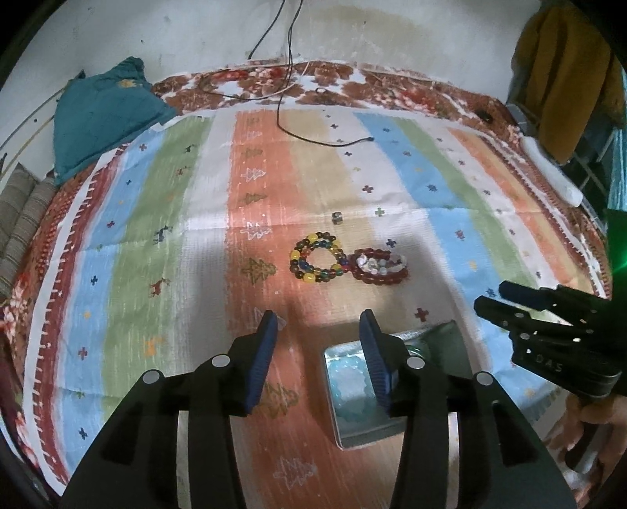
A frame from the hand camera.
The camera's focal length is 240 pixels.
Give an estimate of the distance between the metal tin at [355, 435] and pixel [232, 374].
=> approx. 19.9cm
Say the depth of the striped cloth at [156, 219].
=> approx. 31.6cm
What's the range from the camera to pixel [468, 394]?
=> approx. 6.0cm
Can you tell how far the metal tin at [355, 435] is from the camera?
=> approx. 19.6cm
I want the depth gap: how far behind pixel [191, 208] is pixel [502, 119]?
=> approx. 40.4cm
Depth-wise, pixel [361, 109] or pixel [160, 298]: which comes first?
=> pixel [160, 298]
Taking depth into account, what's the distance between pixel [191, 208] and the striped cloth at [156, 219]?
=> approx. 6.2cm
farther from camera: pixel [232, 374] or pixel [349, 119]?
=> pixel [349, 119]
